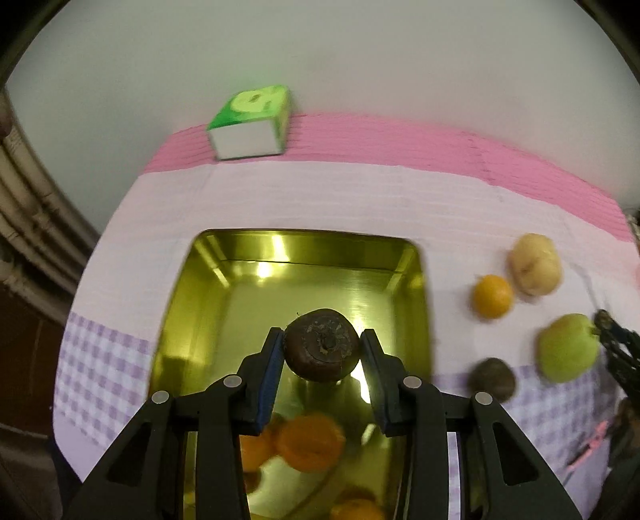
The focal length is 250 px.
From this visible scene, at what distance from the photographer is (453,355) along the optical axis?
0.17 meters

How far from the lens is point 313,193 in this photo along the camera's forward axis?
0.860ft

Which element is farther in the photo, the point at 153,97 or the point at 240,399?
the point at 153,97

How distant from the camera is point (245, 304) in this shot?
19.8cm

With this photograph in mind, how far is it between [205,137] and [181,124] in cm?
10.2

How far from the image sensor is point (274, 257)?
0.681 ft

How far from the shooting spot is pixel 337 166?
0.937 feet

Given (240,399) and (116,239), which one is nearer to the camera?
(240,399)

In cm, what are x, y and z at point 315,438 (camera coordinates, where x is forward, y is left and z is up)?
(12.0, 0.3, -9.8)

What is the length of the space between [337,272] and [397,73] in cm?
33.3

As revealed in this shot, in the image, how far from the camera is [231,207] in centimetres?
25.6

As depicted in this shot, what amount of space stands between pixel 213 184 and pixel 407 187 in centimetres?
24.0

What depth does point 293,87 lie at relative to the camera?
0.32m

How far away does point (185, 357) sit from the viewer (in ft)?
0.53

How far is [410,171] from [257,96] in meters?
0.24

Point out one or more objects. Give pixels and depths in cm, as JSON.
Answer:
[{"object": "open gold tin", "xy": [304, 276], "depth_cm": 21.0}, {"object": "green tissue box", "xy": [250, 122], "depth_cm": 25.4}, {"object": "dark brown round fruit", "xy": [322, 352], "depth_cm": 10.2}]

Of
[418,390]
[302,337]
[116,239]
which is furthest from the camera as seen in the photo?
[116,239]

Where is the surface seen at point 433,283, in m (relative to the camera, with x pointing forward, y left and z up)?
(0.204, -0.101, -0.011)
